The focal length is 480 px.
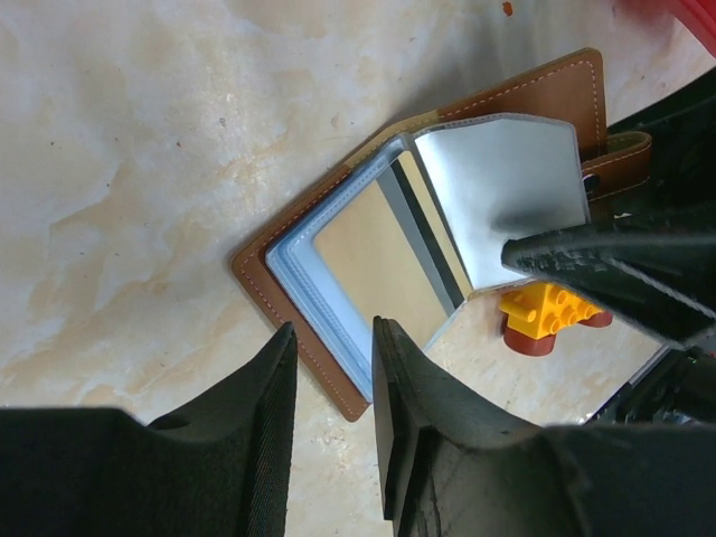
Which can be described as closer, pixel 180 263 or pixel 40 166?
pixel 40 166

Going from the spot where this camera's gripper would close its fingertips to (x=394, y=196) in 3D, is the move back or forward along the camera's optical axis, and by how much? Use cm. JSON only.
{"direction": "forward", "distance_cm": 4.2}

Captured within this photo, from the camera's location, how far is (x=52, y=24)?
117 millimetres

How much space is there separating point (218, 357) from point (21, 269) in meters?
0.070

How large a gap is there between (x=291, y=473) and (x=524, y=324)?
0.139m

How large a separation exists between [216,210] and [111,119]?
0.135 ft

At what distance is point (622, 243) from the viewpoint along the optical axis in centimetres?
17.8

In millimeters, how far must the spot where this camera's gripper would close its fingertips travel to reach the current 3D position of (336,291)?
38

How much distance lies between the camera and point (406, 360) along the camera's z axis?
0.114m

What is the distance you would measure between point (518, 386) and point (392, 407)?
0.234 metres

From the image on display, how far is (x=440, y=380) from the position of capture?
0.333ft

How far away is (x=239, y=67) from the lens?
148mm

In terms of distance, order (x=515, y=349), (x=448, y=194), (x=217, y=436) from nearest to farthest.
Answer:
(x=217, y=436)
(x=448, y=194)
(x=515, y=349)

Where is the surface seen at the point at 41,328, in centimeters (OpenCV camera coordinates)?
(-9.2, 1.7, 13.6)

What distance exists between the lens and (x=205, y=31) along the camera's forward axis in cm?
13.9

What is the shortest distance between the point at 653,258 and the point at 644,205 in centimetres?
4.1

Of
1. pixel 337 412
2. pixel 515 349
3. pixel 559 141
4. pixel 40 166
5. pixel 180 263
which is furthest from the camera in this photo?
pixel 515 349

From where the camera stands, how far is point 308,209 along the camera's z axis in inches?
6.83

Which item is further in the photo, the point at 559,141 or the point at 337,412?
the point at 337,412

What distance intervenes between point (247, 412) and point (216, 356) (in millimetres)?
101

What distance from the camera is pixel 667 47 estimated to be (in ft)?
0.980

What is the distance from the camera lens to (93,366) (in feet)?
0.485

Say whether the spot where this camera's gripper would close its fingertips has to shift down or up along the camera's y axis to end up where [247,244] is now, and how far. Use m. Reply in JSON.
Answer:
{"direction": "up", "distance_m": 0.028}

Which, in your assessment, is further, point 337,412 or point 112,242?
point 337,412

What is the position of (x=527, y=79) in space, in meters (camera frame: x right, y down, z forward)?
(0.060, -0.067, 0.174)

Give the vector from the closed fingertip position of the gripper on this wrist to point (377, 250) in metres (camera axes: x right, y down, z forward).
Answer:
(0.013, -0.027, 0.045)

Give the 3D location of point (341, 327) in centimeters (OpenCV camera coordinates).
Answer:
(-0.7, 2.3, 19.3)
